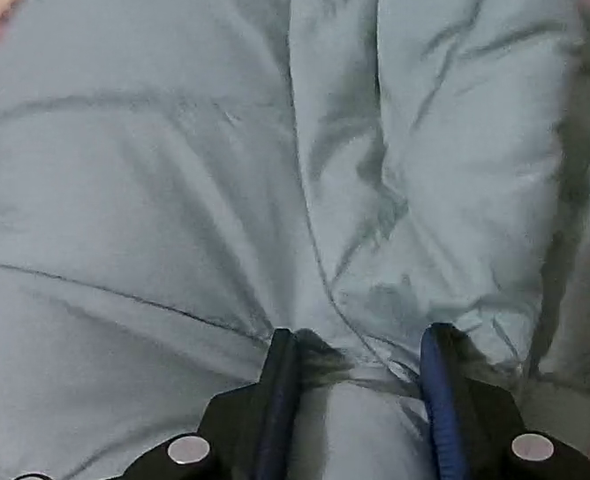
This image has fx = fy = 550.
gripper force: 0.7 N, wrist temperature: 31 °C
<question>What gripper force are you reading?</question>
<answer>0.7 N</answer>
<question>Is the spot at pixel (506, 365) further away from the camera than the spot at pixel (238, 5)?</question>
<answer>no</answer>
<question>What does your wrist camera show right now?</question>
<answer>A pale grey, padded-looking piece of fabric with seams and creases fills most of the view, with two dark gripper fingers at the bottom edge.</answer>
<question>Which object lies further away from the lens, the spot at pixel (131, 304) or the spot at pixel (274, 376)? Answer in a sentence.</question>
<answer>The more distant is the spot at pixel (131, 304).</answer>
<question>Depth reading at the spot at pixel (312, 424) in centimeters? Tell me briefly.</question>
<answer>Roughly 10.2 centimetres from the viewpoint.</answer>
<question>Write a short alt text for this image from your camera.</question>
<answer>Two dark gripper fingers against wrinkled grey fabric with stitched seams.</answer>
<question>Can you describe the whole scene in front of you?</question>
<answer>Soft grey fabric covers nearly the whole view, crossed by stitched seams and gathered into folds near my gripper. My two dark fingers reach in from the bottom, each with a pale oval spot near its base. Little of the surroundings can be seen past the fabric.</answer>
